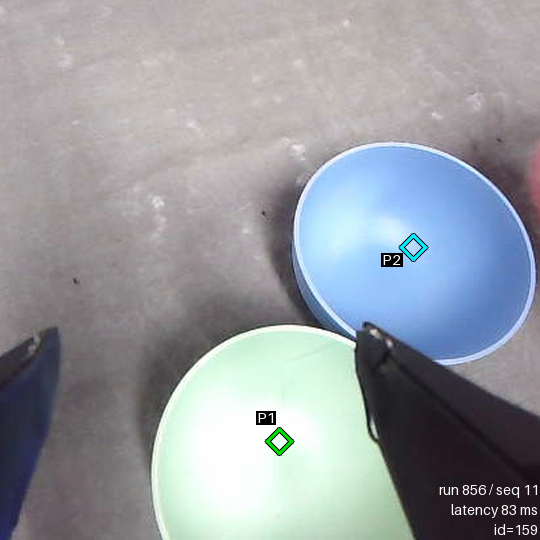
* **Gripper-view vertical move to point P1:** down
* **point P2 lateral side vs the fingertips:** right
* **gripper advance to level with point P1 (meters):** 0.187
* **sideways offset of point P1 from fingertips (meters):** right by 0.043
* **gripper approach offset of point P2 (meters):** 0.293
